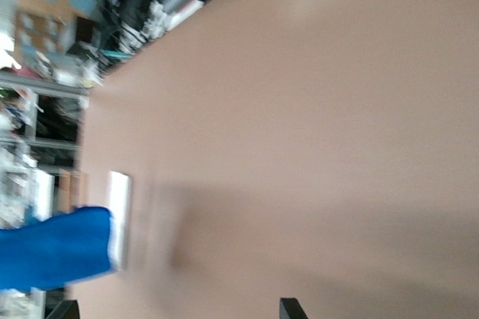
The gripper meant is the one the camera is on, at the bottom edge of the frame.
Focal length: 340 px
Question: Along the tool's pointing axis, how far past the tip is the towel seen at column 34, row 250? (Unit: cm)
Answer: 33.0 centimeters

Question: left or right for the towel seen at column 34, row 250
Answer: left

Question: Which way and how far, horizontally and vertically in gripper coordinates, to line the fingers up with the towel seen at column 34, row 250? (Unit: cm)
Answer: left by 23.5 centimeters, then down by 8.1 centimeters

